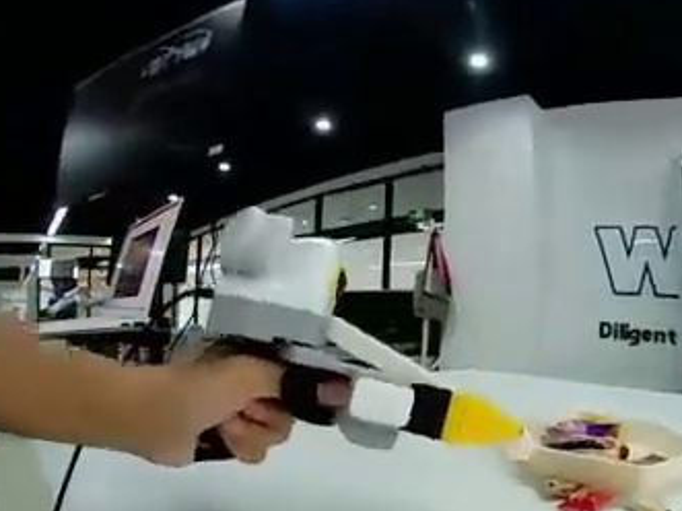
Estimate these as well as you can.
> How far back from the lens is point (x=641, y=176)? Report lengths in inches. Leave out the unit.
90.0
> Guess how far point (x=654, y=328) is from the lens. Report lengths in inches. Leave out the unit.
82.5
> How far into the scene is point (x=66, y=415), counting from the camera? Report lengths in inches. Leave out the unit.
7.1
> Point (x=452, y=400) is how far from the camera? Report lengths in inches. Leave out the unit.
7.9
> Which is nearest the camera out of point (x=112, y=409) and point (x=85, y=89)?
point (x=112, y=409)
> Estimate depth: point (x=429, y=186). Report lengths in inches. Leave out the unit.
154.0
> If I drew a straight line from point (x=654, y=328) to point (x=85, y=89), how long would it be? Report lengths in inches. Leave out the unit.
113.9
